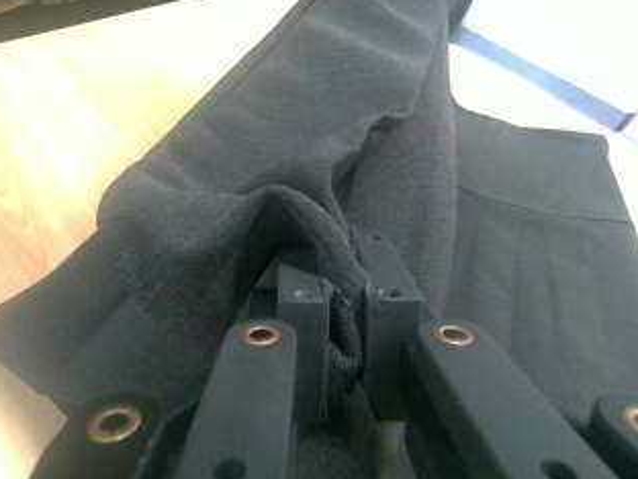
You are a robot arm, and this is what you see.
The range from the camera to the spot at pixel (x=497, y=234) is 332 mm.
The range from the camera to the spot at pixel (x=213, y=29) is 501 mm.
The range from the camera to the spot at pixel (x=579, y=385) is 262 mm.
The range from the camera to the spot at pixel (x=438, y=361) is 66 mm.
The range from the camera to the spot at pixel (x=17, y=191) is 311 mm.
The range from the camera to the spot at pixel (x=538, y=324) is 285 mm.
